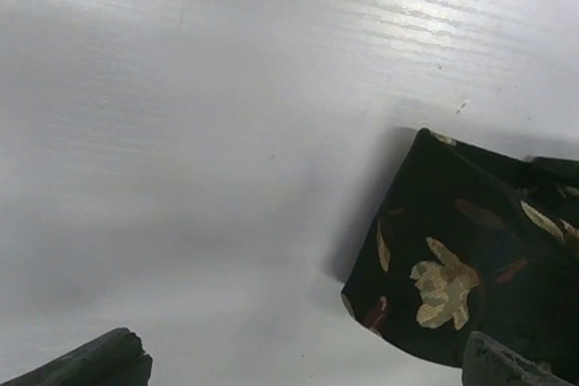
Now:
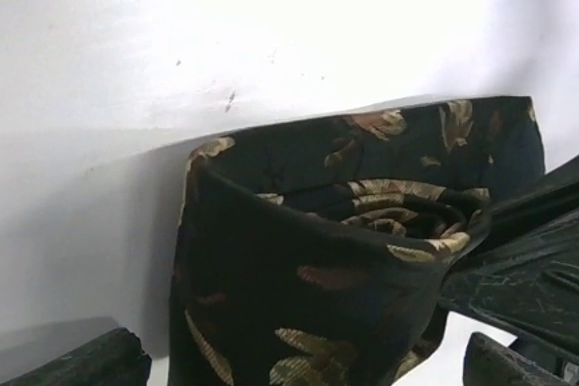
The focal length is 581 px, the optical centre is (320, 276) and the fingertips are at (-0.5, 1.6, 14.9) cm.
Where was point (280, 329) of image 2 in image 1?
[430, 237]
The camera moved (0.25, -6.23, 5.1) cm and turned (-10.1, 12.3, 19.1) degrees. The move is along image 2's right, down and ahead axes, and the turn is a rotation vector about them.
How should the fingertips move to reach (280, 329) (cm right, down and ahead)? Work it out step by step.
In image 1: (430, 237)
Lens distortion: small
Without the rotation = (430, 237) rotated by (10.1, -12.3, -19.1) degrees = (271, 121)
Shift in y = 121 - 329 = -208 px
Pixels from centre = 121 - 276 = -155 px
Depth = (focal length * move down - pixels from centre * move ahead) / shift = (581 * (-6.23) - (-155) * 5.1) / (-208) = (-3619.63 - (-790.5)) / (-208) = -2829.13 / (-208) = 13.6 cm
Right of the camera = (x - centre x) * depth / focal length = (280 - 320) * 13.6 / 581 = -0.9 cm
Down from the camera = (y - centre y) * depth / focal length = (329 - 276) * 13.6 / 581 = 1.2 cm
From the fingertips = (right, down, depth) - fingertips = (-0.9, 1.2, 13.6) - (-0.5, 1.6, 14.9) = (-0.4, -0.4, -1.3) cm
Between the fingers? maybe
